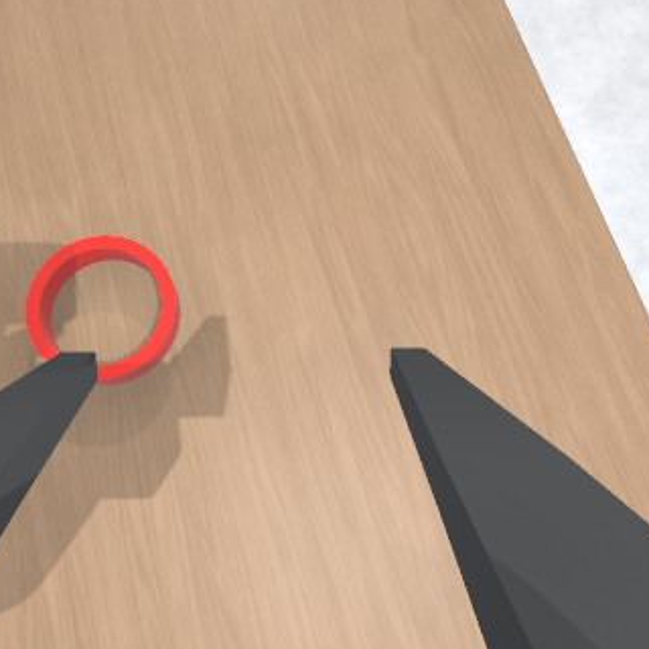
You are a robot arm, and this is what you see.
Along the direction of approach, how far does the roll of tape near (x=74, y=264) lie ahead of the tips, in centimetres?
27.4 cm.
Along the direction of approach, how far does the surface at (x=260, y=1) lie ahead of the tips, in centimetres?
40.5 cm.
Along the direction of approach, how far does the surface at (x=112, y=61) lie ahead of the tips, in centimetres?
37.2 cm.
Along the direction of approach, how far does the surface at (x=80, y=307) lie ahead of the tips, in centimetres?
27.1 cm.
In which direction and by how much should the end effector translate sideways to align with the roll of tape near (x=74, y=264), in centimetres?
12.7 cm left.
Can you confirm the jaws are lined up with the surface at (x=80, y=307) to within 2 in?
No.
